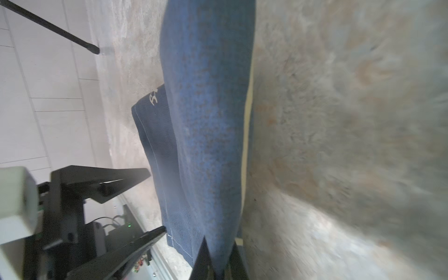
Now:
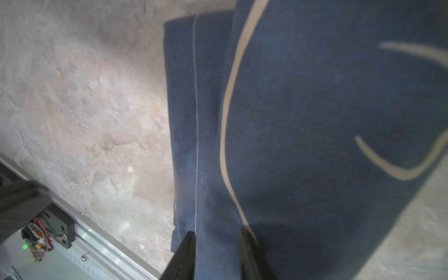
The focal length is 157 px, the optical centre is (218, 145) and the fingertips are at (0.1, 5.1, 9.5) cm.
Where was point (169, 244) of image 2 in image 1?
[185, 265]
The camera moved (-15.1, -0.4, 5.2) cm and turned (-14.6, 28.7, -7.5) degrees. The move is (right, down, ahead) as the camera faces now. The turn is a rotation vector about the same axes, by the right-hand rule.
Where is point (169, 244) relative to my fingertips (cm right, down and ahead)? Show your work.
Same point in image 1: (185, 265)
Lens distortion: small
Without the rotation = (185, 265) rotated by (14.6, -28.7, 7.5) degrees = (82, 223)
Disparity in x = 82 - 169 = -87 px
Pixels from centre = 82 - 218 = -136 px
Depth = (focal length * move right - pixels from centre * move ahead) / disparity = (157 * (-15.1) - (-136) * 5.2) / (-87) = (-2370.7 - (-707.2)) / (-87) = -1663.5 / (-87) = 19.1 cm
Right of the camera ≈ -6.0 cm
Down from the camera ≈ 11.2 cm
From the fingertips = (right, down, depth) - fingertips = (-6.0, 11.2, 19.1) - (0.1, 5.1, 9.5) = (-6.1, 6.1, 9.6) cm
Would closing now pinch that exact spot? no
